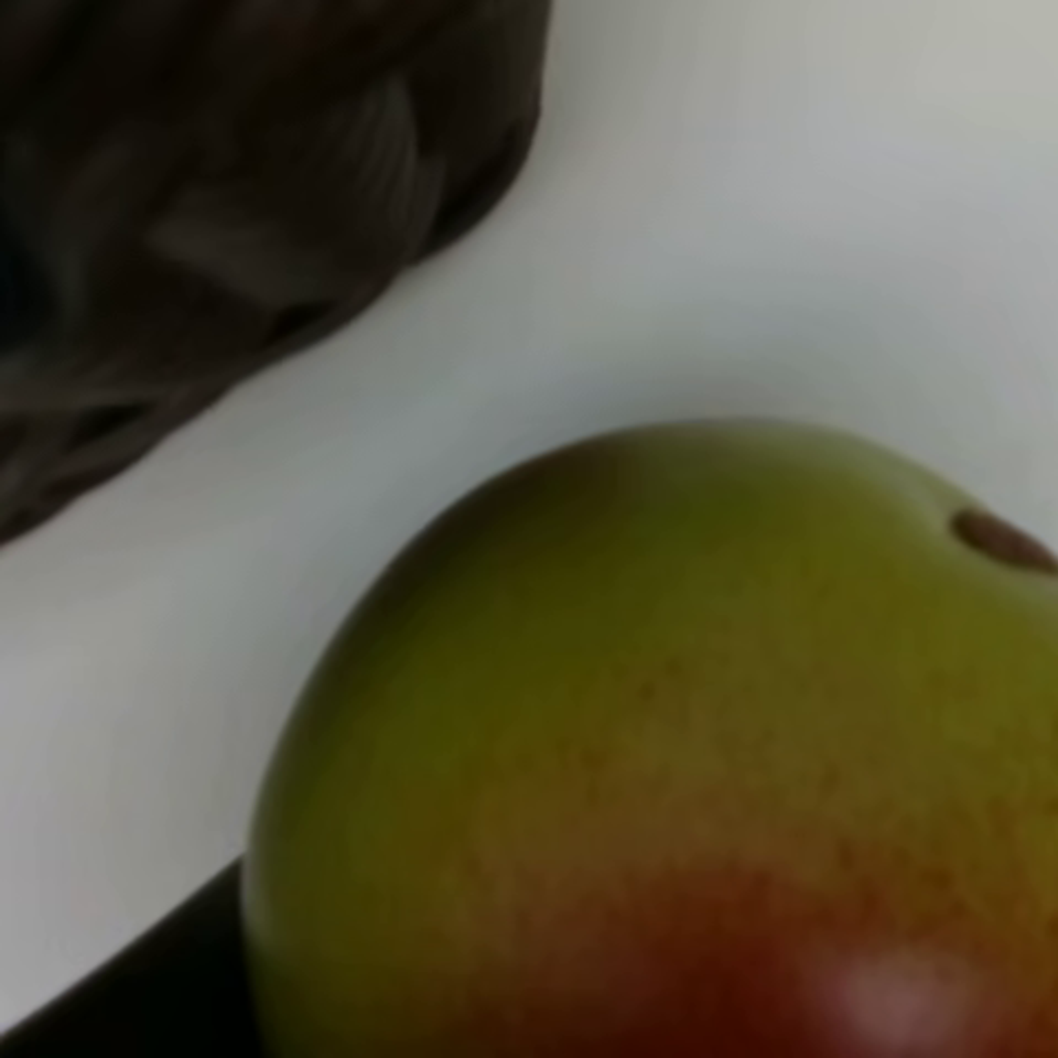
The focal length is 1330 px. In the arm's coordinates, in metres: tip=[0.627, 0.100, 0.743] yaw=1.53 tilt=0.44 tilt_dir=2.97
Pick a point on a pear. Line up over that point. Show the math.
Pear: pixel (761, 761)
Where the gripper would land: (757, 863)
Offset right in the image: about -0.004 m
Offset up in the image: about 0.017 m
Image right, in the arm's axes = (cos(yaw), sin(yaw)) = (cos(1.53), sin(1.53)) = (0.041, 0.999)
Image up, in the arm's axes = (-sin(yaw), cos(yaw)) = (-0.999, 0.041)
Move = offset right * image right + offset up * image up = -0.004 * (0.041, 0.999) + 0.017 * (-0.999, 0.041) = (-0.017, -0.003) m
New position = tip + move = (0.627, 0.100) + (-0.017, -0.003) = (0.610, 0.097) m
Length of the move = sqrt((-0.017)^2 + (-0.003)^2) = 0.017 m
Already lined up (within 0.02 m)? 0.017 < 0.02, so yes
